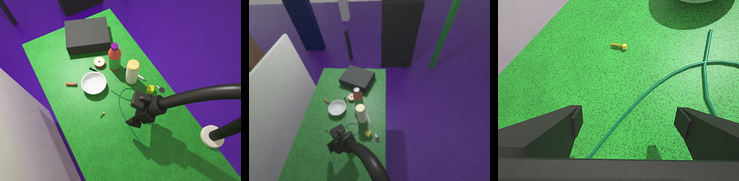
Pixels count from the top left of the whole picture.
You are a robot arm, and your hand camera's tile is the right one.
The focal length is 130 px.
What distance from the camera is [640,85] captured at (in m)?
0.17

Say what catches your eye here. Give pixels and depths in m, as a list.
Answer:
- bolt (620, 45): 0.187 m

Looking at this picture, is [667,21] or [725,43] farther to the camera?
[667,21]

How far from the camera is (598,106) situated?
17.3 centimetres

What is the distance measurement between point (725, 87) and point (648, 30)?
12.2 cm

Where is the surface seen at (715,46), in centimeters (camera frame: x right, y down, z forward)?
(12.0, -5.4, 15.5)

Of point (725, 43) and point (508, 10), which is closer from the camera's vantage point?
point (725, 43)

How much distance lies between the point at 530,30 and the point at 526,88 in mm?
273

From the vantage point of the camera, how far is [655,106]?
15.3cm

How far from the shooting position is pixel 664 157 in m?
0.13

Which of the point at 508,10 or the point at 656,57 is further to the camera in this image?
the point at 508,10

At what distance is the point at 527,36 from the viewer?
0.39 metres

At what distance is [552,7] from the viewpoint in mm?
395

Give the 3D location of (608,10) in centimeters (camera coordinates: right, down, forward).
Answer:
(-1.9, -14.2, 22.4)

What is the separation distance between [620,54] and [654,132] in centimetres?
11.7

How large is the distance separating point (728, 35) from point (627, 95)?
0.14 metres

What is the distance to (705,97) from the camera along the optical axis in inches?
5.47

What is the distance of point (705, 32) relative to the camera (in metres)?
0.16
